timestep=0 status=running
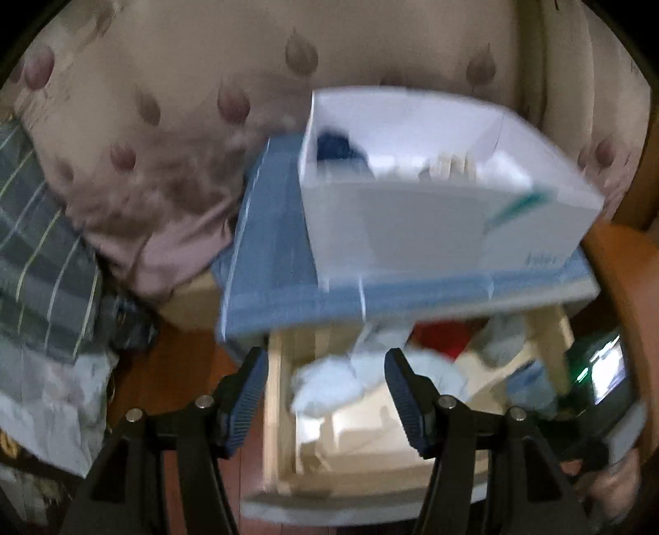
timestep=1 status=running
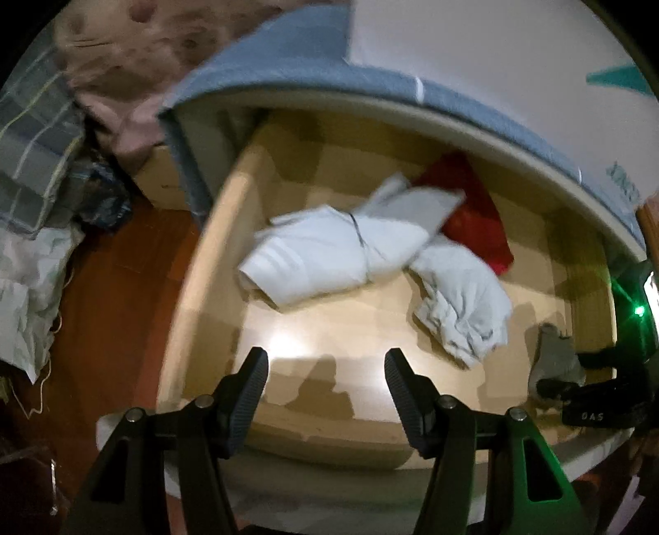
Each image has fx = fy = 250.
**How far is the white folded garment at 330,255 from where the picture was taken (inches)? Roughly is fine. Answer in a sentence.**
Its depth is about 7 inches.

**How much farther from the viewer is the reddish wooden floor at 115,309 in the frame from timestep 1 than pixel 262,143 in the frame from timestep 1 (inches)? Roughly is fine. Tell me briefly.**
Something like 13 inches.

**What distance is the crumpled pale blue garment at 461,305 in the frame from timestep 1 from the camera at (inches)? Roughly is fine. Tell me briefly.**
Depth: 7 inches.

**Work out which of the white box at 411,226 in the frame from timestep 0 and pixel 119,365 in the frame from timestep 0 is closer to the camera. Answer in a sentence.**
The white box at 411,226 in the frame from timestep 0 is in front.

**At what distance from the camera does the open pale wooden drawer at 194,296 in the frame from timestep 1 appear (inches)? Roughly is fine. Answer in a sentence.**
That's 5 inches.

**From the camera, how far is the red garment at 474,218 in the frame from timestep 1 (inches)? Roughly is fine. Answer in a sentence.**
It's 8 inches away.

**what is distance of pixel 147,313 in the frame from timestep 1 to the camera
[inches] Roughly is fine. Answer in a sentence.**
That's 20 inches.

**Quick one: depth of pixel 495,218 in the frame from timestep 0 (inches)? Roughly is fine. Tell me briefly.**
Roughly 6 inches from the viewpoint.

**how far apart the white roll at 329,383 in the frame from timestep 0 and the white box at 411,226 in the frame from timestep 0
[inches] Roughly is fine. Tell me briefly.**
Approximately 8 inches.

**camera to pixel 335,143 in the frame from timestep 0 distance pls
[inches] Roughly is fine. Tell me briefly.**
11 inches from the camera.

